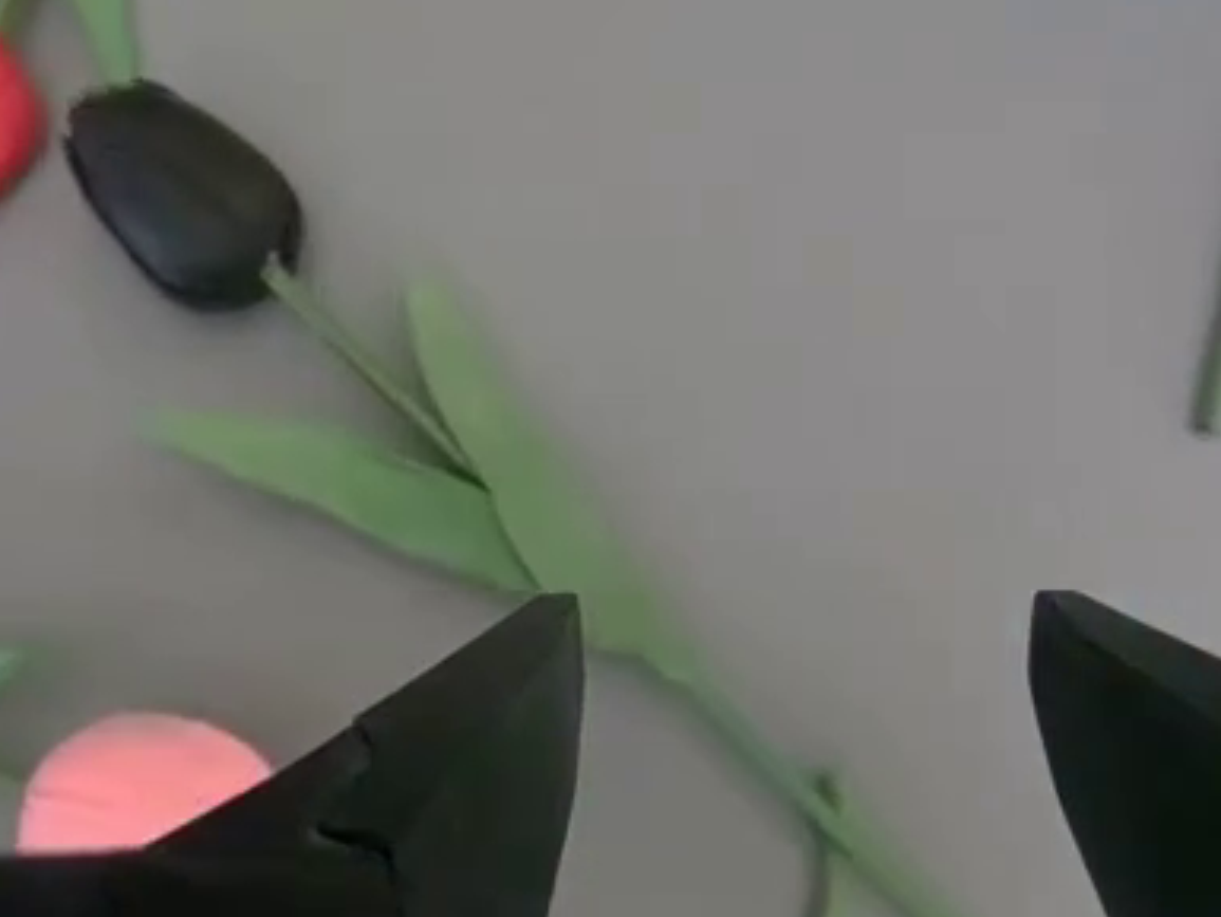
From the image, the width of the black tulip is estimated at 3.0 centimeters.
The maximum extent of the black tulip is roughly 4.6 centimeters.
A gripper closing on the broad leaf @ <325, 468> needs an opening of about 1.6 centimeters.
